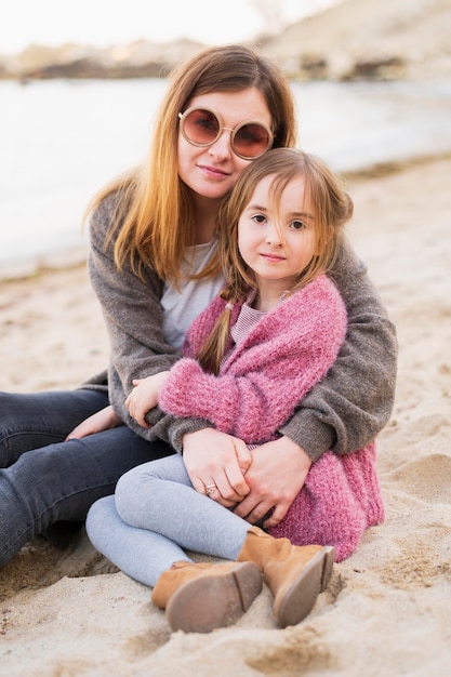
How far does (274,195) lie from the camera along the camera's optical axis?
7.47ft

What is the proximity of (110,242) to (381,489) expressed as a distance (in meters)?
1.31

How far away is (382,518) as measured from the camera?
91.1 inches

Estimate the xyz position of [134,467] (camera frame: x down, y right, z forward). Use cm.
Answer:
(43, -30, 236)

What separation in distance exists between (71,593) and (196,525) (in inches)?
17.8

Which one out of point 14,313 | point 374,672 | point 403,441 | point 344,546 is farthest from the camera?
point 14,313

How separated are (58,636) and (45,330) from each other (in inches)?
144

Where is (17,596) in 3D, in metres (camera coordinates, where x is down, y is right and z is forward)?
(0.80, -0.64, 2.21)

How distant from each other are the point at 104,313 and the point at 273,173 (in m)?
0.82

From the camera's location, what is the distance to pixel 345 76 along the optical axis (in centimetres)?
3959

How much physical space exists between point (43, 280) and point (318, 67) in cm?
3941

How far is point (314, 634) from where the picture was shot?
161 cm

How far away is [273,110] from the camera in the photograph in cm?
258

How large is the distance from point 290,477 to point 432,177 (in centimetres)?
938

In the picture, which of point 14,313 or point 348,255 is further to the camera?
point 14,313

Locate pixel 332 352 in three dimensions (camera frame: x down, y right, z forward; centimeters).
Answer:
(4, 34, 225)

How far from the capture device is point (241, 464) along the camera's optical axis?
215 centimetres

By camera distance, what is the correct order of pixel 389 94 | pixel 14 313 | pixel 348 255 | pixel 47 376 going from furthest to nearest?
1. pixel 389 94
2. pixel 14 313
3. pixel 47 376
4. pixel 348 255

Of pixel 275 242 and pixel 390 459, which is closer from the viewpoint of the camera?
pixel 275 242

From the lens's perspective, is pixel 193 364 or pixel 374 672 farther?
pixel 193 364

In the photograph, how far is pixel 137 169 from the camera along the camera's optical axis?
9.11 feet

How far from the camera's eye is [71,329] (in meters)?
5.29

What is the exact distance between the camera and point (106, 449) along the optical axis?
246 centimetres
